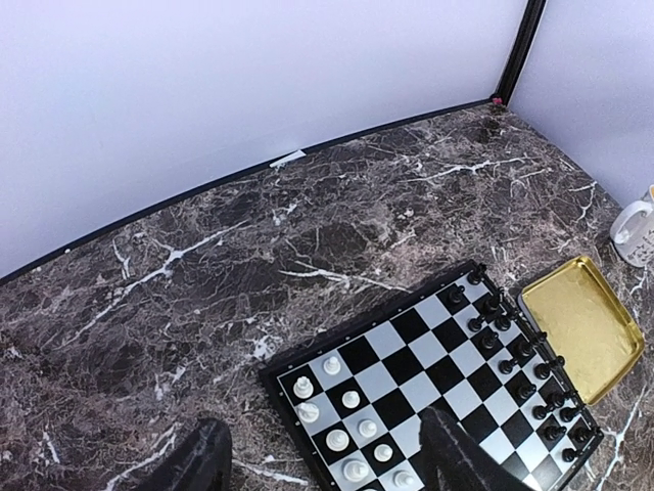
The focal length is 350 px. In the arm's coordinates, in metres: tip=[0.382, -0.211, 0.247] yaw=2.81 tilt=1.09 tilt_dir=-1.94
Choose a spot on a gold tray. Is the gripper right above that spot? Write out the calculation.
Gold tray: pixel (570, 304)
Going straight down, the gripper lands at: (309, 466)
Offset right in the image ≈ 0.348 m
Offset up in the image ≈ 0.161 m
Image right, in the arm's axes = (cos(yaw), sin(yaw)) = (cos(2.81), sin(2.81)) = (-0.946, 0.326)
Image up, in the arm's axes = (-sin(yaw), cos(yaw)) = (-0.326, -0.946)
Move = offset right × image right + offset up × image up = 0.348 × (-0.946, 0.326) + 0.161 × (-0.326, -0.946) = (-0.382, -0.039) m
New position = tip + move = (0.382, -0.211) + (-0.382, -0.039) = (0.000, -0.250) m
Length of the move = √((-0.382)² + (-0.039)²) = 0.384 m
Lined up (within 0.02 m)? 0.384 ≥ 0.02, so no
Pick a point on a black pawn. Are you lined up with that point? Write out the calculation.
Black pawn: pixel (507, 365)
Going straight down, the gripper lands at: (309, 466)
Offset right in the image ≈ 0.204 m
Offset up in the image ≈ 0.083 m
Image right, in the arm's axes = (cos(yaw), sin(yaw)) = (cos(2.81), sin(2.81)) = (-0.946, 0.326)
Image up, in the arm's axes = (-sin(yaw), cos(yaw)) = (-0.326, -0.946)
Move = offset right × image right + offset up × image up = 0.204 × (-0.946, 0.326) + 0.083 × (-0.326, -0.946) = (-0.220, -0.012) m
New position = tip + move = (0.382, -0.211) + (-0.220, -0.012) = (0.162, -0.223) m
Length of the move = √((-0.220)² + (-0.012)²) = 0.220 m
Lined up (within 0.02 m)? 0.220 ≥ 0.02, so no
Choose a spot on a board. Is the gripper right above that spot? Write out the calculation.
Board: pixel (412, 358)
Going straight down, the gripper lands at: (309, 466)
Offset right in the image ≈ 0.101 m
Offset up in the image ≈ 0.102 m
Image right, in the arm's axes = (cos(yaw), sin(yaw)) = (cos(2.81), sin(2.81)) = (-0.946, 0.326)
Image up, in the arm's axes = (-sin(yaw), cos(yaw)) = (-0.326, -0.946)
Move = offset right × image right + offset up × image up = 0.101 × (-0.946, 0.326) + 0.102 × (-0.326, -0.946) = (-0.129, -0.064) m
New position = tip + move = (0.382, -0.211) + (-0.129, -0.064) = (0.253, -0.275) m
Length of the move = √((-0.129)² + (-0.064)²) = 0.144 m
Lined up (within 0.02 m)? 0.144 ≥ 0.02, so no
